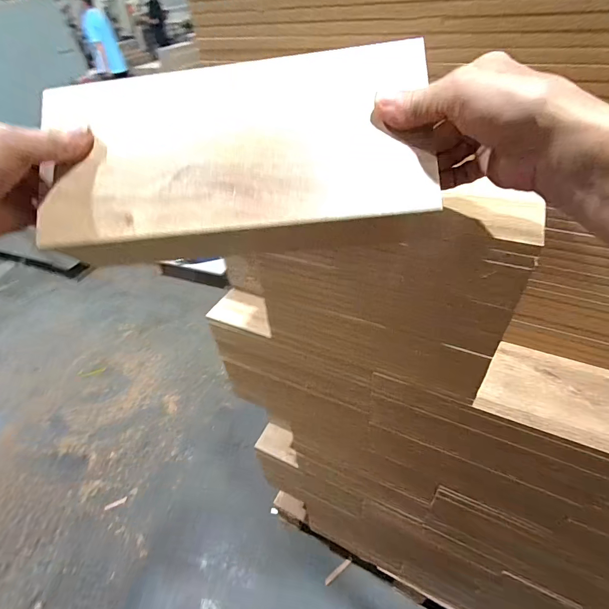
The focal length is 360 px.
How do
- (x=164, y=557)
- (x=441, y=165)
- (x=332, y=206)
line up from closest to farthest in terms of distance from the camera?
1. (x=332, y=206)
2. (x=441, y=165)
3. (x=164, y=557)

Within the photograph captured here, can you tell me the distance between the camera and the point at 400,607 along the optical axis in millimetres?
1216

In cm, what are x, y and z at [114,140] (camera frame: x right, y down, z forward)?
(-14.8, -12.7, 28.0)

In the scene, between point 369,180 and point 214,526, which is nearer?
point 369,180

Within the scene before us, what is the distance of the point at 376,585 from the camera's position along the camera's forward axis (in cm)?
125.6

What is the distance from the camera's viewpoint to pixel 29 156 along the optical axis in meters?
0.255

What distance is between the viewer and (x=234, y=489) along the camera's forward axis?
1530mm

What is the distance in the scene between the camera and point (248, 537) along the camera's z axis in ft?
4.585

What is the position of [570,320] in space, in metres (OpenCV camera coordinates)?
(0.356, 0.021, 0.482)

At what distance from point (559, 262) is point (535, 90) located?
32.4 cm

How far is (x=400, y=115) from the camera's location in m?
0.242

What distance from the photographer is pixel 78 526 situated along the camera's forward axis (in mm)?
1481

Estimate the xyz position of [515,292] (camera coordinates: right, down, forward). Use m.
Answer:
(0.194, -0.011, 0.330)

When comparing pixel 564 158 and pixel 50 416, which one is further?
pixel 50 416

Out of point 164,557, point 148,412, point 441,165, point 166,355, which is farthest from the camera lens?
point 166,355

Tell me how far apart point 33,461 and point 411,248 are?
7.039 feet

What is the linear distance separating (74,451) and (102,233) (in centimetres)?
193.2

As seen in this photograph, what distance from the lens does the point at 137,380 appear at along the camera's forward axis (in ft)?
6.647

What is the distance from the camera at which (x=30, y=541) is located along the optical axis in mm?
1465

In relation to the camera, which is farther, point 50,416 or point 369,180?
point 50,416

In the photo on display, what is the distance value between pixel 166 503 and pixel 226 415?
0.435 m

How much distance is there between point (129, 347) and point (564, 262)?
229.5cm

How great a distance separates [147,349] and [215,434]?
804mm
